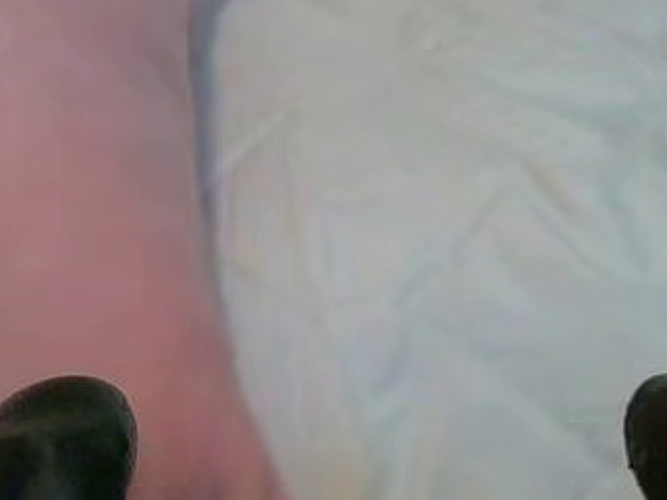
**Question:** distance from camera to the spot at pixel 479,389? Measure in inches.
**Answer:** 11.7 inches

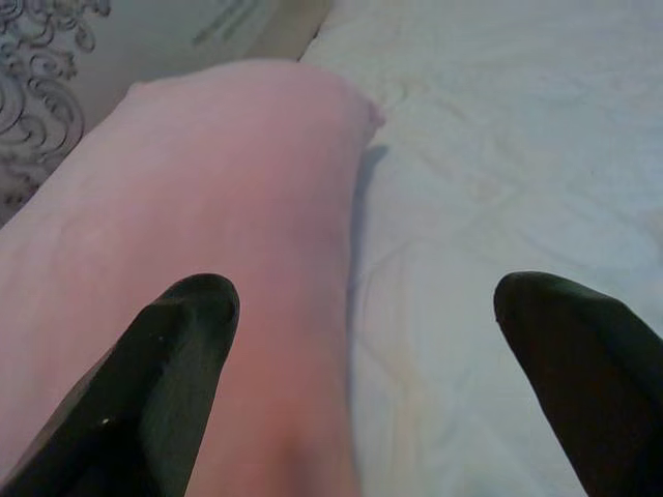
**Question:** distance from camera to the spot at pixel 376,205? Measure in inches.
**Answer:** 16.4 inches

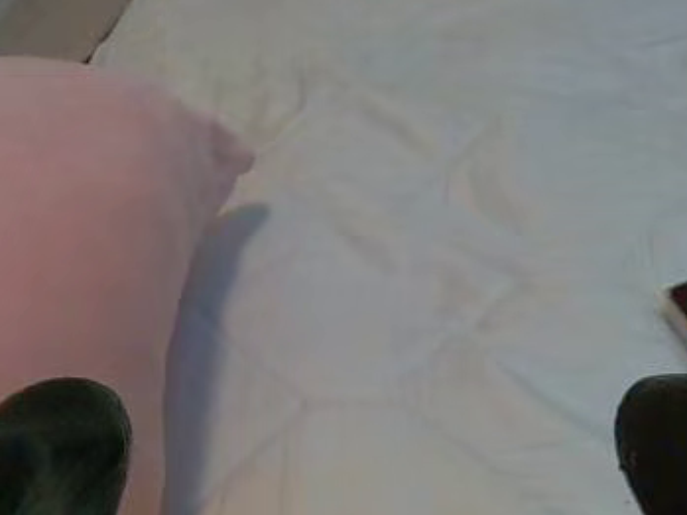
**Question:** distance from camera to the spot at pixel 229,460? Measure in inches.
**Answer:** 12.8 inches

